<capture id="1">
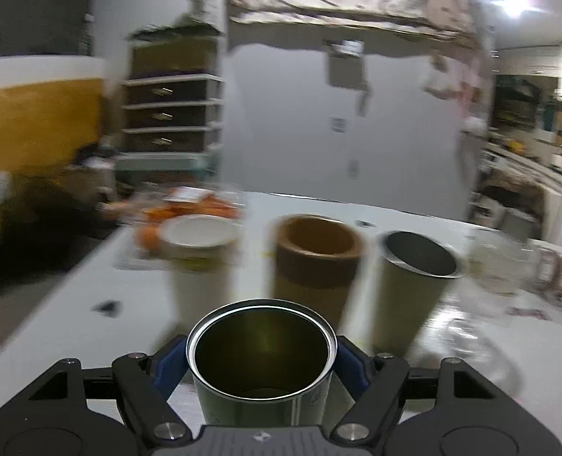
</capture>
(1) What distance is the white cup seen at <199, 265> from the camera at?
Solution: 23.7cm.
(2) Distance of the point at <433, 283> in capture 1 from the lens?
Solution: 22.2cm.
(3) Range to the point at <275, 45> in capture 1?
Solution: 105.7cm.
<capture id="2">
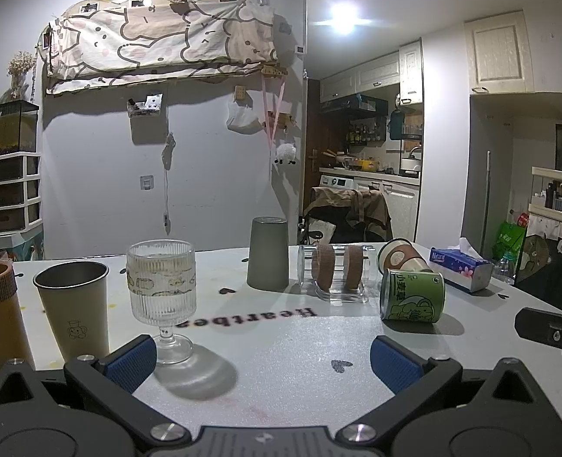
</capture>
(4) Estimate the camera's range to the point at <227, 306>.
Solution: 46.0cm.
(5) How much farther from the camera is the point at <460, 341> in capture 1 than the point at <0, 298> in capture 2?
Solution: 7.7cm.
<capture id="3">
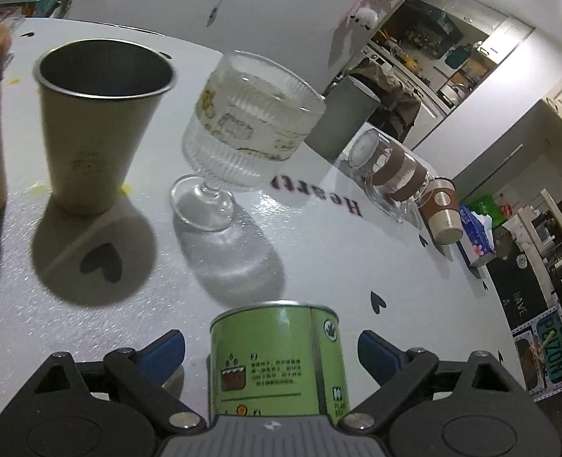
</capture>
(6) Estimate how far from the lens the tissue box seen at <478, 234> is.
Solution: 49.9cm.
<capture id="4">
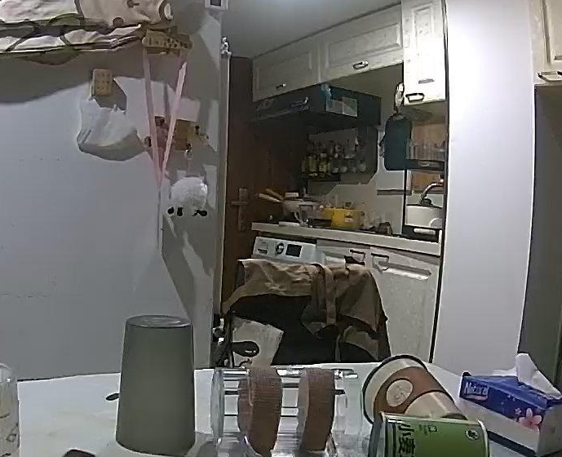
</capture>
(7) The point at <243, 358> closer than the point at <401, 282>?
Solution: Yes.
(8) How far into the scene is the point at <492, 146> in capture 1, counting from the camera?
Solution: 248.6cm.
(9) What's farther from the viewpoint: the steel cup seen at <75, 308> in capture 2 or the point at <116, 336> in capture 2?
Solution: The point at <116, 336> in capture 2.
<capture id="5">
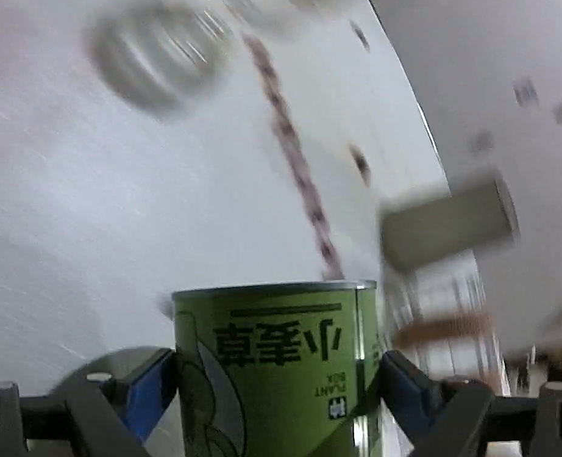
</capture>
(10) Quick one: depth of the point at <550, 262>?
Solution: 102.8cm.
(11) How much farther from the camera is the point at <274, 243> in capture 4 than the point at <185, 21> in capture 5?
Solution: 311.7cm.
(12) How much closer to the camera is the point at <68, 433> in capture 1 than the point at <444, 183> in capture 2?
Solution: 184.7cm.
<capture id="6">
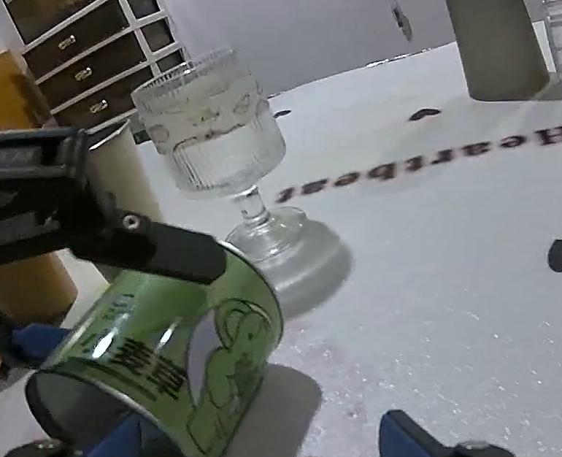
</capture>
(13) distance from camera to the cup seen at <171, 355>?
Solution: 16.6cm.
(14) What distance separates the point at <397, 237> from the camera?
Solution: 29.1cm.
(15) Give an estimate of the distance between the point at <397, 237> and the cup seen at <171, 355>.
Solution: 16.2cm.
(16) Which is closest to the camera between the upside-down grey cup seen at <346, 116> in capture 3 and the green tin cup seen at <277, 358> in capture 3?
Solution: The green tin cup.
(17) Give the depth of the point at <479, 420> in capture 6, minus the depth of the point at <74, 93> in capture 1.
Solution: -77.3cm.
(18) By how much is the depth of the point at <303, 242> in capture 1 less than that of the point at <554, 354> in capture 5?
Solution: 78.8cm.
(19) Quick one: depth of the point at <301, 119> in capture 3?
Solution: 16.1cm.
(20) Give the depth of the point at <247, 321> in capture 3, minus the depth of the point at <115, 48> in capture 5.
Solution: -11.2cm.
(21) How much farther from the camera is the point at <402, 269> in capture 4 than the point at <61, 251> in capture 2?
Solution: 137.3cm.
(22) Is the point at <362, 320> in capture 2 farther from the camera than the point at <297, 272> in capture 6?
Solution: Yes.
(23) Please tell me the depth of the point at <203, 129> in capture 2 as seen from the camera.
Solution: 124.5cm.
